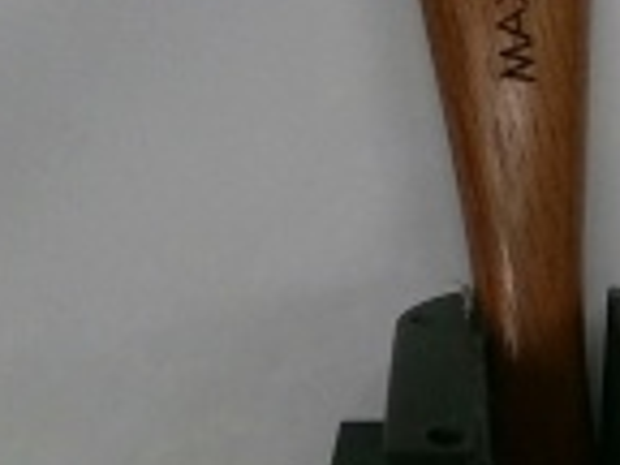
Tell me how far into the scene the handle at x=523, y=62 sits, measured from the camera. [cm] 8.8 cm
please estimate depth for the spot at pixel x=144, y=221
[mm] 118 mm
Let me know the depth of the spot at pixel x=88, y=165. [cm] 12.0 cm
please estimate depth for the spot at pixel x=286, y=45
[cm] 11.8 cm
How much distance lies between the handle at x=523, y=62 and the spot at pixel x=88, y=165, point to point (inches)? 2.2 in
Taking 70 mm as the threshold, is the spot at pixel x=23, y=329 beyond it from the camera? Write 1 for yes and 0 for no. 1
